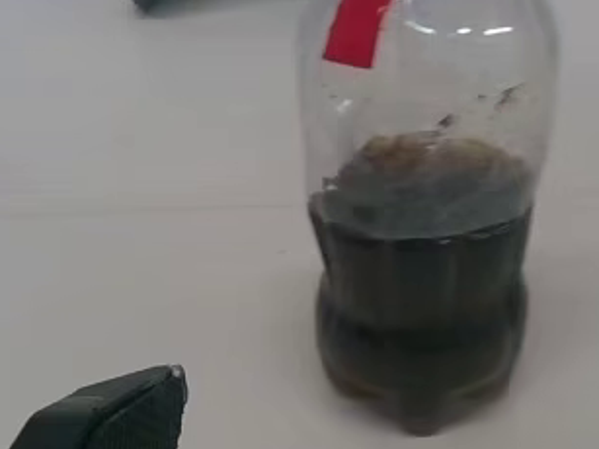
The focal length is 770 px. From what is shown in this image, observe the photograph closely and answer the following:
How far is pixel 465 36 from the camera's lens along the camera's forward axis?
0.160 m

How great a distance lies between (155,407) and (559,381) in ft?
0.529

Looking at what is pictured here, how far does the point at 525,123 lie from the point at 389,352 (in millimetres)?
65

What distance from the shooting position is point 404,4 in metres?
0.159

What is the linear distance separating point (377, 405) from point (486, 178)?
3.15 inches

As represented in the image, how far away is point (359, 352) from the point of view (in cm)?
19.7

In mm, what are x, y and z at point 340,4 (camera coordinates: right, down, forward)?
(9, -44, 164)

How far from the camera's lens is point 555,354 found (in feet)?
0.752

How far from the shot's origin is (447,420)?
21.2cm

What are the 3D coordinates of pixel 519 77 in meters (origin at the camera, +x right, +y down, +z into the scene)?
(0.047, -0.031, 0.165)

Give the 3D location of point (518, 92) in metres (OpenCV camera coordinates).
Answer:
(0.047, -0.028, 0.166)

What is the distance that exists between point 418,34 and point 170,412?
96 millimetres

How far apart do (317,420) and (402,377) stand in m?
0.035

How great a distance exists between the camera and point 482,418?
211mm

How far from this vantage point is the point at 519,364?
8.94 inches

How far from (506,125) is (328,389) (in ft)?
0.321

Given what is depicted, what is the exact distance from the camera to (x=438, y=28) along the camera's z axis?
159 mm

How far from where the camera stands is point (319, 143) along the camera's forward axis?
0.581 feet
